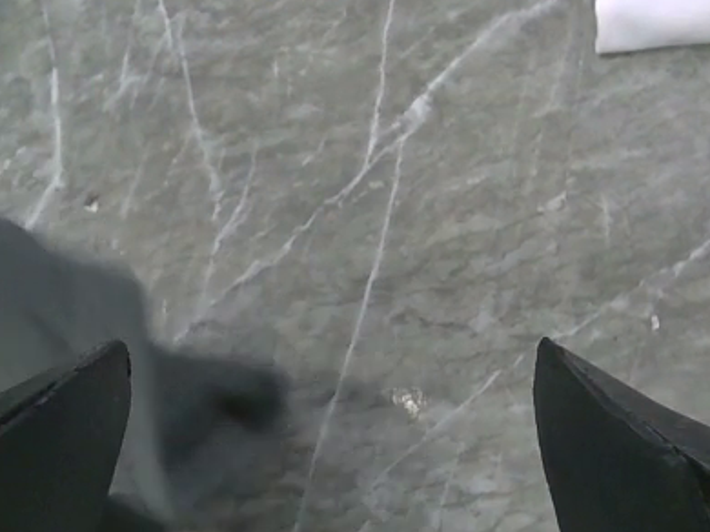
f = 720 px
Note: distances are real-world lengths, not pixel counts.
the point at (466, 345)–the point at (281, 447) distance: 11.9 cm.
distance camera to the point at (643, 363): 36.1 cm.
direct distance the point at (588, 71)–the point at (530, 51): 3.7 cm.
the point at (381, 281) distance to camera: 41.5 cm.
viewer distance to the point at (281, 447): 40.4 cm.
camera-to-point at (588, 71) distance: 41.6 cm.
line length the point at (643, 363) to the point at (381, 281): 14.7 cm.
